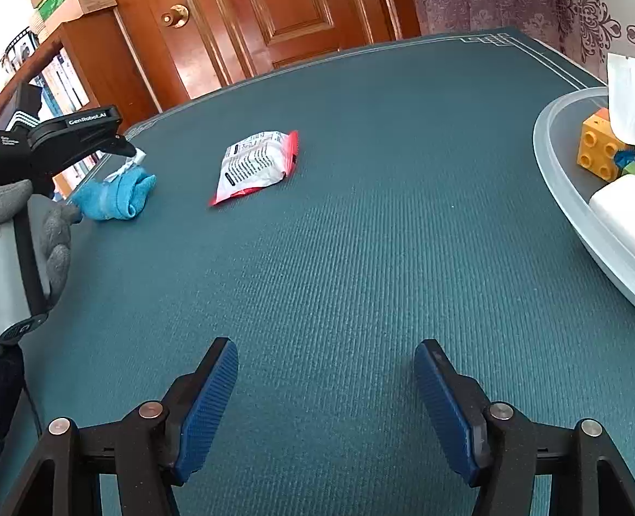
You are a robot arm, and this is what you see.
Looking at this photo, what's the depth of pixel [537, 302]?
0.122 metres
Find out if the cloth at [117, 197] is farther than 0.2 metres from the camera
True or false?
true
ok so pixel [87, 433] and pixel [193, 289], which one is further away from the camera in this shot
pixel [193, 289]
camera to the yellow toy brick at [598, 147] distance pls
0.137 metres
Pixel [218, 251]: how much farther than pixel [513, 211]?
0.054 metres
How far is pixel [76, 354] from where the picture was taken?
0.191 metres
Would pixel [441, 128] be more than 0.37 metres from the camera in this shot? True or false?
false
